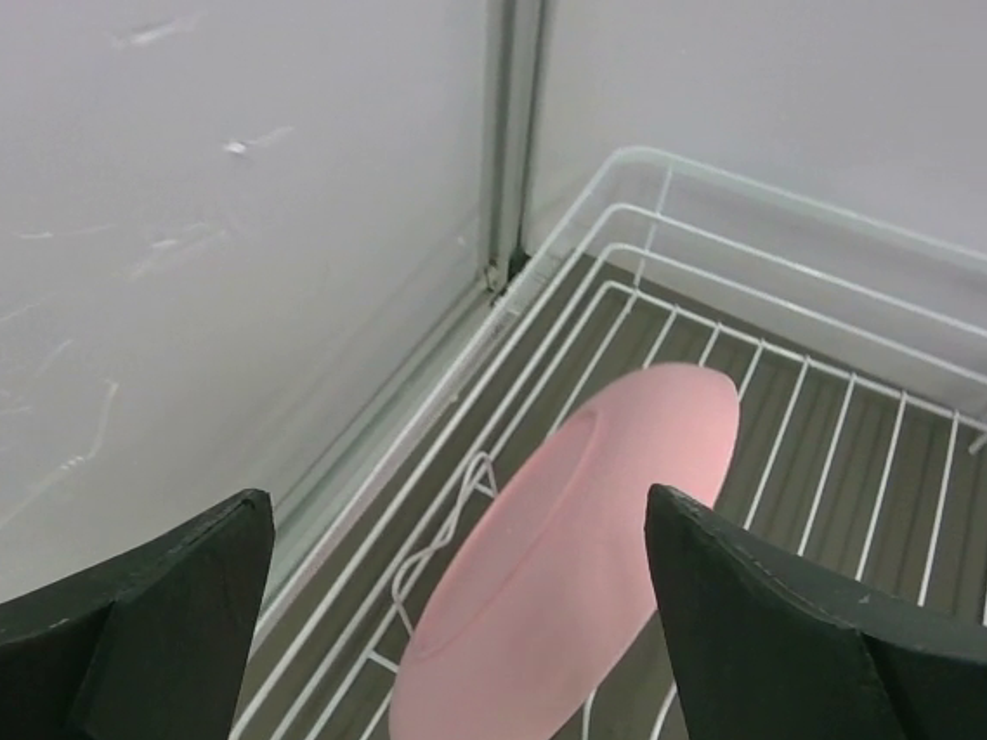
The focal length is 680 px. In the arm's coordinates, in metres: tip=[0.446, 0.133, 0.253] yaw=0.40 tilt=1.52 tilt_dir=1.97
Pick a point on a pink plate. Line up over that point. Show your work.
Pink plate: at (543, 597)
Where the gripper would land: (446, 739)
Offset right in the picture ≈ 0.026 m
Offset up in the picture ≈ 0.003 m
Picture right, in the arm's axes = (cos(yaw), sin(yaw)) = (cos(0.40), sin(0.40)) = (0.921, 0.389)
Picture up, in the arm's axes = (-sin(yaw), cos(yaw)) = (-0.389, 0.921)
Move = offset right × picture right + offset up × picture up = 0.026 × (0.921, 0.389) + 0.003 × (-0.389, 0.921) = (0.023, 0.013) m
Target = tip + move = (0.446, 0.133) + (0.023, 0.013) = (0.469, 0.146) m
Distance to move = √(0.023² + 0.013²) = 0.026 m
Lined up before moving (within 0.02 m)? 0.026 ≥ 0.02, so no
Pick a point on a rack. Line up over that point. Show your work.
Rack: at (864, 472)
Where the gripper would land: (446, 739)
Offset right in the picture ≈ 0.251 m
Offset up in the picture ≈ 0.149 m
Picture right, in the arm's axes = (cos(yaw), sin(yaw)) = (cos(0.40), sin(0.40)) = (0.921, 0.389)
Picture up, in the arm's axes = (-sin(yaw), cos(yaw)) = (-0.389, 0.921)
Move = offset right × picture right + offset up × picture up = 0.251 × (0.921, 0.389) + 0.149 × (-0.389, 0.921) = (0.173, 0.235) m
Target = tip + move = (0.446, 0.133) + (0.173, 0.235) = (0.619, 0.368) m
Distance to move = √(0.173² + 0.235²) = 0.292 m
Lined up before moving (within 0.02 m)? 0.292 ≥ 0.02, so no
